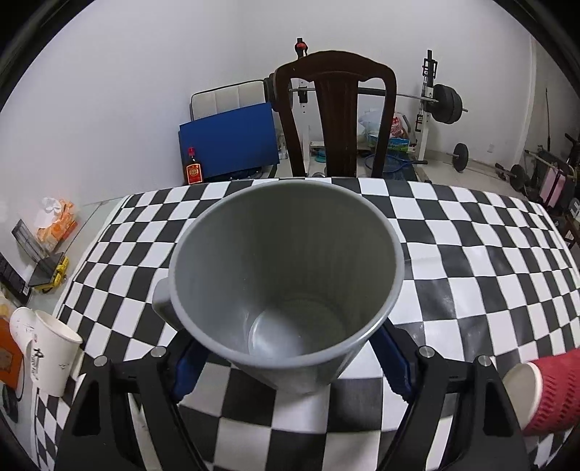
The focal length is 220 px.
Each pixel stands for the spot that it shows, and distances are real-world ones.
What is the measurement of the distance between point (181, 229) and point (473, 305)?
35.0 centimetres

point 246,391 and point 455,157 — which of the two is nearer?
point 246,391

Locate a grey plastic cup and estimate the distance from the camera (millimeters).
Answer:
(286, 275), 132 millimeters

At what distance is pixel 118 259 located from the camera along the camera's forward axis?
246mm

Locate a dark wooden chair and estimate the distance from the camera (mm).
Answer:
(335, 116), 645 mm

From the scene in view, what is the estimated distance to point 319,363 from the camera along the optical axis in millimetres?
54

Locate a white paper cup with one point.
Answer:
[47,351]

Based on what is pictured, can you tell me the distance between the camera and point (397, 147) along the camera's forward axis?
56.58 inches

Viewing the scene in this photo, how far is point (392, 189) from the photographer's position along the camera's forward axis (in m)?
0.282

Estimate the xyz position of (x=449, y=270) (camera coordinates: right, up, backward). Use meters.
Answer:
(0.162, -0.026, -0.186)

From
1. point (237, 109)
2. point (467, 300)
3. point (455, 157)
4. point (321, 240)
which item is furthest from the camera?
point (455, 157)

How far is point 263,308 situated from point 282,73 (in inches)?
28.10

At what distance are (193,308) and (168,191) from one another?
0.349 metres

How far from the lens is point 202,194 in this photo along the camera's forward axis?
1.049 ft

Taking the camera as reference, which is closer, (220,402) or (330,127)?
(220,402)

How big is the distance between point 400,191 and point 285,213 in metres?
0.240

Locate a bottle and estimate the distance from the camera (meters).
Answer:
(193, 168), 0.862 meters

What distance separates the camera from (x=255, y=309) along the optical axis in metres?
0.142

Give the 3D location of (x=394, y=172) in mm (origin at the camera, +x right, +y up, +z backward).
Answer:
(689, 489, -1326)

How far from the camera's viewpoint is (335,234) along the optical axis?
0.101 metres

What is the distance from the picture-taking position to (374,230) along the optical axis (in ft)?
0.266
